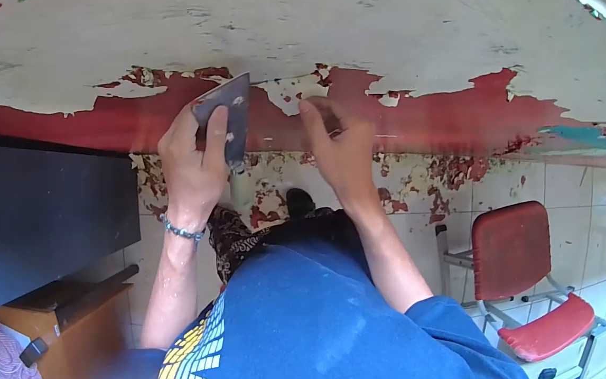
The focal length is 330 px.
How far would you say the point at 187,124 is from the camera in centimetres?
28.7

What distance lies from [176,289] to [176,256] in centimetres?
5.0

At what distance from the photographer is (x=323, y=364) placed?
22.4cm

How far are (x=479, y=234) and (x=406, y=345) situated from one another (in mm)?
1087

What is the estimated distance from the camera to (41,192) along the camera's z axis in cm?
74.3

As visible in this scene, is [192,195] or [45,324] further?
[45,324]

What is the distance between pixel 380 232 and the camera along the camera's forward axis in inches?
15.40

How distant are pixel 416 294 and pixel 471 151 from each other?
4.723 ft

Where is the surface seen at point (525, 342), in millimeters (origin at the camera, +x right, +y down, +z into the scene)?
(812, 525, 852)

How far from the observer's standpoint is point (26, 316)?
0.687 metres

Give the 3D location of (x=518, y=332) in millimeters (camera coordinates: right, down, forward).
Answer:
(821, 514, 919)

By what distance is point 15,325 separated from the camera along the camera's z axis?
680mm

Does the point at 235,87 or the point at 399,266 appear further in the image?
the point at 399,266

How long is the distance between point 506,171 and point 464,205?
0.371m

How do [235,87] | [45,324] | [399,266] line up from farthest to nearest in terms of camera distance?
1. [45,324]
2. [399,266]
3. [235,87]

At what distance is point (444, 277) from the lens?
1.495 meters

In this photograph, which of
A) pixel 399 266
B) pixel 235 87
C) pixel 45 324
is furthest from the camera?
pixel 45 324

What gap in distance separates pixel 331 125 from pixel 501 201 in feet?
5.263

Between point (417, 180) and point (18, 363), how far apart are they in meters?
1.858

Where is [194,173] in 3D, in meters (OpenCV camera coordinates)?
(-0.106, -0.016, 0.306)

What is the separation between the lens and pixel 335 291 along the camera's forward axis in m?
0.315

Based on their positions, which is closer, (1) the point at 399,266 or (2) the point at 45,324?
(1) the point at 399,266

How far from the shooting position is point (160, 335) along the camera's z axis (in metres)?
0.361
